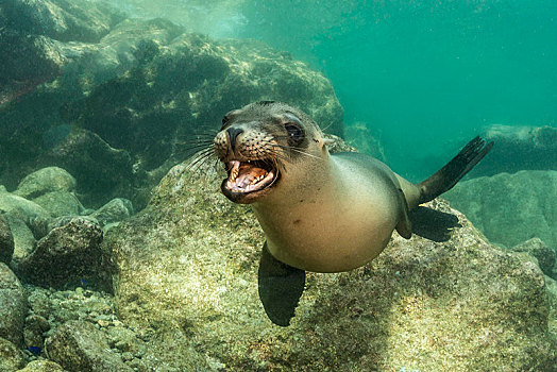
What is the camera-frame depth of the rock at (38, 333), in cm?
216.0
